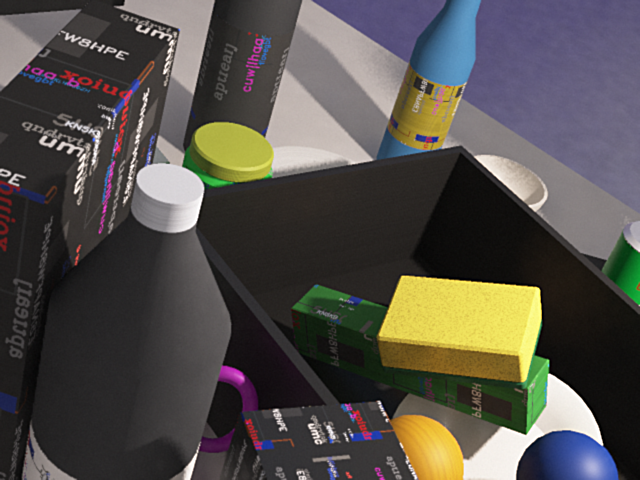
<question>Tell me the distance between the camera and the sponge at (461,331). I need it in cm. Use a full sentence.</question>
<answer>The depth at the sponge at (461,331) is 76.8 cm.</answer>
<question>Tell me: the spot at pixel (597,382) or the bottle at (132,346), which is nearer the camera? Use a full sentence.</question>
<answer>Checking the spot at pixel (597,382) against the bottle at (132,346), the one with less depth is the bottle at (132,346).</answer>
<question>The spot at pixel (134,393) closer than 90 cm to the lens? Write 1 for yes and 0 for no.</question>
<answer>1</answer>
<question>Depth reading at the spot at pixel (306,164), in cm? Use a full sentence.</question>
<answer>Along the camera's viewing axis, the spot at pixel (306,164) is 110.4 cm out.</answer>
<question>Which is the closer of the two, the spot at pixel (594,120) or the spot at pixel (448,2)? Use a full sentence.</question>
<answer>From the camera's viewpoint, the closer of the spot at pixel (594,120) and the spot at pixel (448,2) is the spot at pixel (448,2).</answer>
<question>what depth is the spot at pixel (457,438) at
I need it in cm. Use a full sentence.</question>
<answer>In this image, the depth of the spot at pixel (457,438) is roughly 83.1 cm.</answer>
